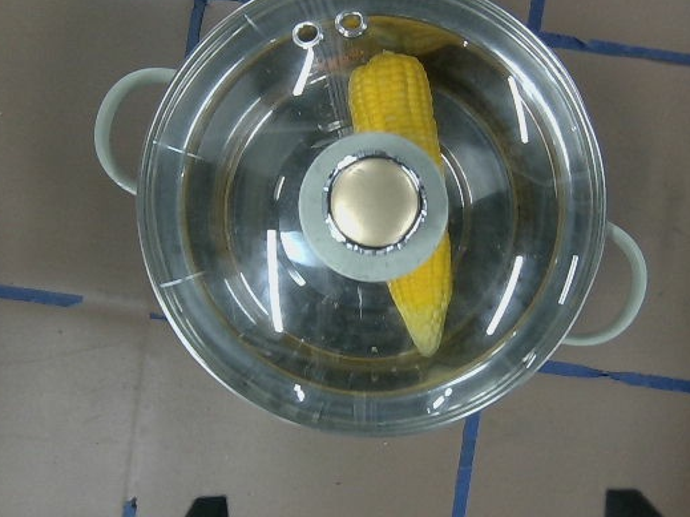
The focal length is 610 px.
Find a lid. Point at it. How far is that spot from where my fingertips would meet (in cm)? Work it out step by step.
Where the fingertips would meet: at (413, 509), depth ≈ 16.0 cm
Lid: at (371, 237), depth ≈ 25.4 cm
Forward = object depth - fingertip depth = 25.4 - 16.0 = 9.4 cm
Right of the fingertips ≈ -1.1 cm
Down from the fingertips ≈ -7.7 cm
Total distance = √(forward² + right² + down²) = √(9.4² + (-1.1)² + (-7.7)²) = 12.2 cm
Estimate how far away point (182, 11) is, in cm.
43.7
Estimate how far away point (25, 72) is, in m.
0.440
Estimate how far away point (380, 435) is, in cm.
32.5
